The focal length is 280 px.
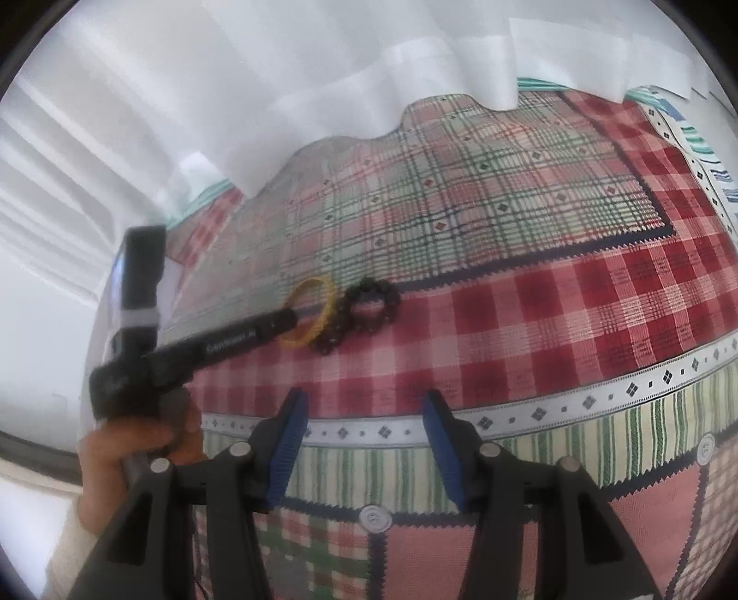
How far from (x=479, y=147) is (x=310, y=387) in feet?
0.859

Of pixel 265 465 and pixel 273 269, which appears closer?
pixel 265 465

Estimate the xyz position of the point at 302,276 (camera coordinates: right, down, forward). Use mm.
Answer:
(-58, -39, 261)

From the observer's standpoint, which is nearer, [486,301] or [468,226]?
[486,301]

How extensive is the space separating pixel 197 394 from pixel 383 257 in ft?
0.851

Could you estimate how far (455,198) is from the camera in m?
0.211

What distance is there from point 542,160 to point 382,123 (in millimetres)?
180

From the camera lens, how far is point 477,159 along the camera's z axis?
0.695 feet

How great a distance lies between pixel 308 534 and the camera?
171 millimetres

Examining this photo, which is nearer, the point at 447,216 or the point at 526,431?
the point at 526,431

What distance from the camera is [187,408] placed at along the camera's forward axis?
129mm

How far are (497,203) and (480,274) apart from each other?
0.065m

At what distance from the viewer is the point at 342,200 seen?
27.4 cm

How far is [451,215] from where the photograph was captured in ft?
0.681

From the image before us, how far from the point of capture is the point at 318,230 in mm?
273

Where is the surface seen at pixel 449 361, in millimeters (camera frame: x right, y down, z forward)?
(54, 27, 173)

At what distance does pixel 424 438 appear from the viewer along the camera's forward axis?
0.535 ft

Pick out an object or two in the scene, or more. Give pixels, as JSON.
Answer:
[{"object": "beaded bracelet", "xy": [369, 303]}, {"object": "bangle", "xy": [312, 319]}]
